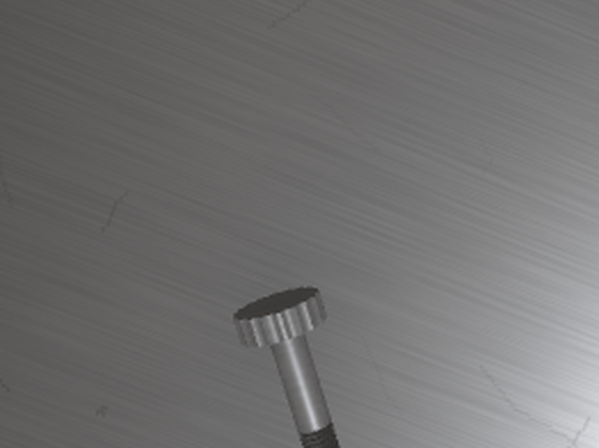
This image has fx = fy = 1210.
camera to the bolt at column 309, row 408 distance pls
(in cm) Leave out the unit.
16.4

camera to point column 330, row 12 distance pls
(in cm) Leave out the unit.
16.1

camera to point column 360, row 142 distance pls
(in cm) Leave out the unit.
16.4

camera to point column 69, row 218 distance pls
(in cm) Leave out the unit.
17.2

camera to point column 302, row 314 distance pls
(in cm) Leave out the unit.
16.0

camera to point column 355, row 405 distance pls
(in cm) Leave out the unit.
17.2

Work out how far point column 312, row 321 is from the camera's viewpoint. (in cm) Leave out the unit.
16.0

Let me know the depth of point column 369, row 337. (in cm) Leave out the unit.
17.0

